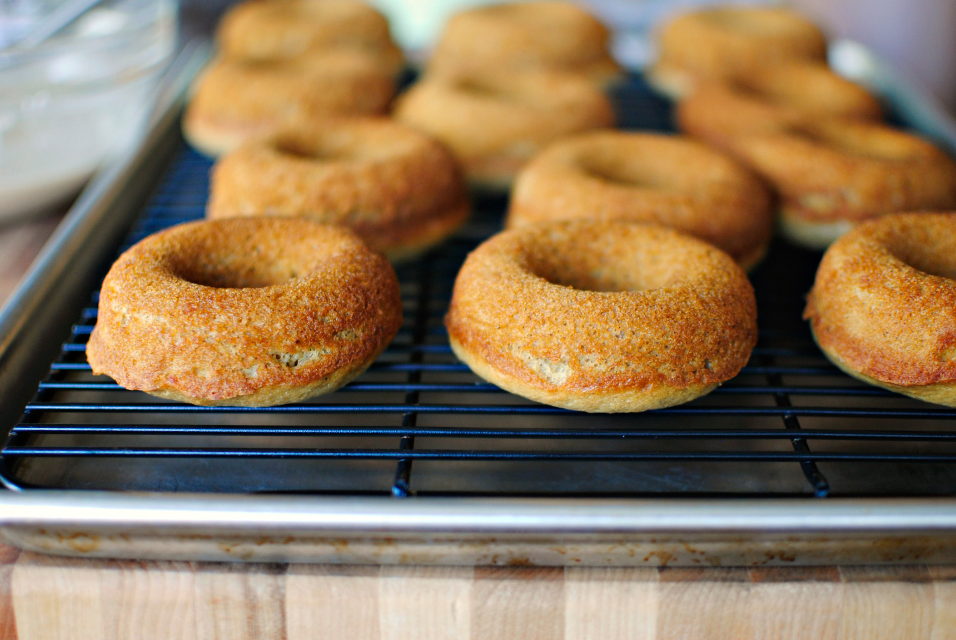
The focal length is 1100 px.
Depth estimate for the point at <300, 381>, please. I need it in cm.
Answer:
27.1 cm, roughly.
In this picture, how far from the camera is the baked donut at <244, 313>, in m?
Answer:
0.269 m from the camera.
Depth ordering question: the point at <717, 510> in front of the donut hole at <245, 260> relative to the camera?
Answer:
Yes.
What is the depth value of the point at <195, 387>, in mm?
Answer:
It's about 266 mm away.
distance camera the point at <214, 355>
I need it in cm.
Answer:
About 26.6 cm from the camera.
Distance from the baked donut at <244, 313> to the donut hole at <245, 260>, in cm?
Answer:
About 3.6 cm apart.
